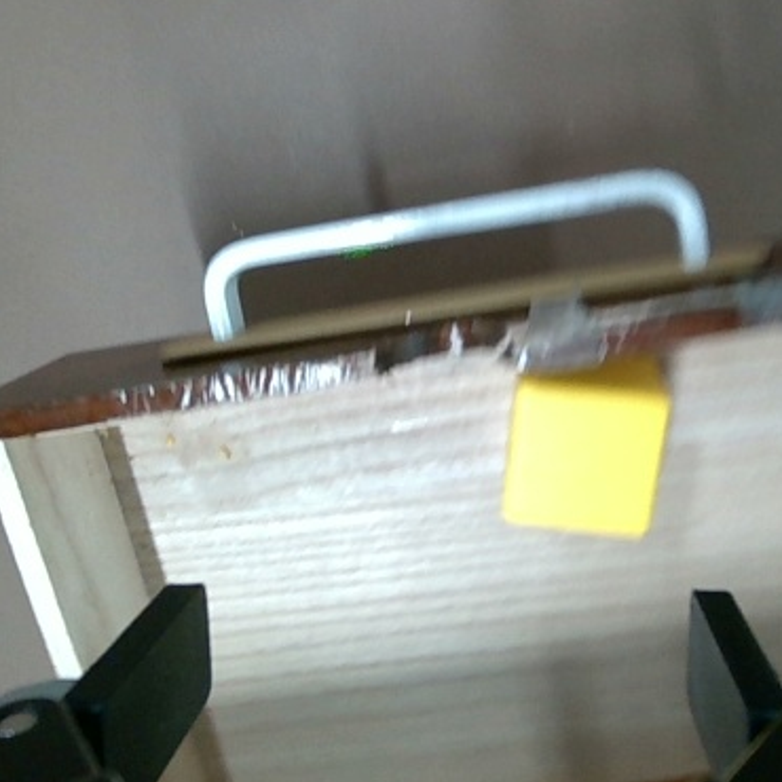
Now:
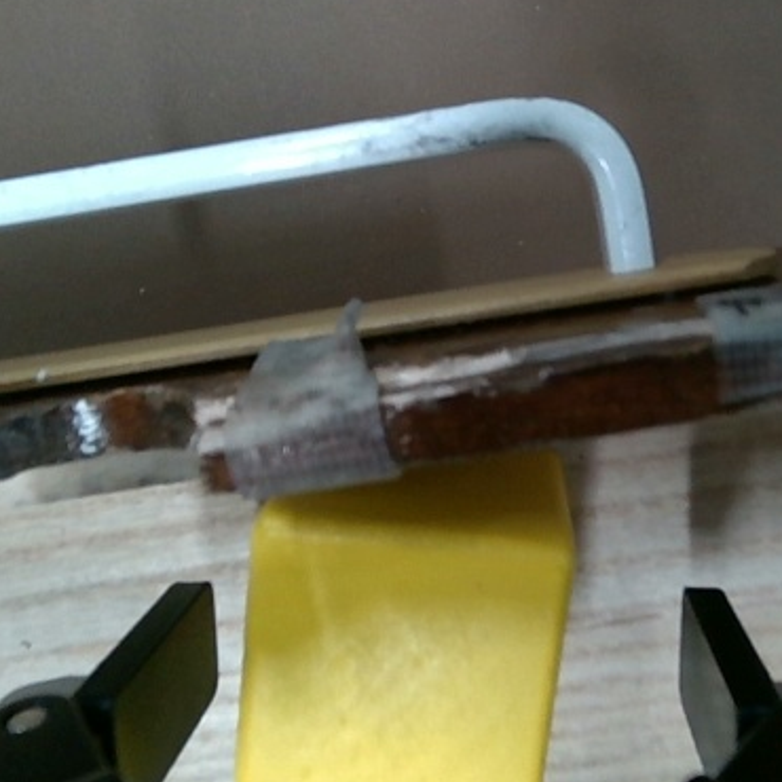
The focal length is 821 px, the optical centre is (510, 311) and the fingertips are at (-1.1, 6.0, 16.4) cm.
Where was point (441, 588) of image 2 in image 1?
[611, 422]
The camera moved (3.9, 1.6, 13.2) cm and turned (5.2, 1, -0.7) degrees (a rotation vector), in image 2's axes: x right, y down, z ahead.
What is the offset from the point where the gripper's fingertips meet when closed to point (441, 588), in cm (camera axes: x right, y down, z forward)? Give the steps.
Match in image 1: (611, 422)
Lens distortion: small
Without the rotation = (611, 422) rotated by (-5.2, -1, 0.7) degrees = (596, 500)
Parallax in x = 596 − 441 = 155 px
Pixels from centre = 596 − 510 = 86 px
Depth = (focal length × move right − pixels from centre × move ahead) / parallax = (821 × 3.9 − 86 × 13.2) / 155 = (3201.9 − 1135.2) / 155 = 2066.7 / 155 = 13.3 cm
Right of the camera = (x − centre x) × depth / focal length = (441 − 510) × 13.3 / 821 = -1.1 cm
Down from the camera = (y − centre y) × depth / focal length = (588 − 311) × 13.3 / 821 = 4.5 cm
Offset = (right, down, depth) − fingertips = (-1.1, 4.5, 13.3) − (-1.1, 6.0, 16.4) = (0.0, -1.5, -3.1) cm
Between the fingers? no
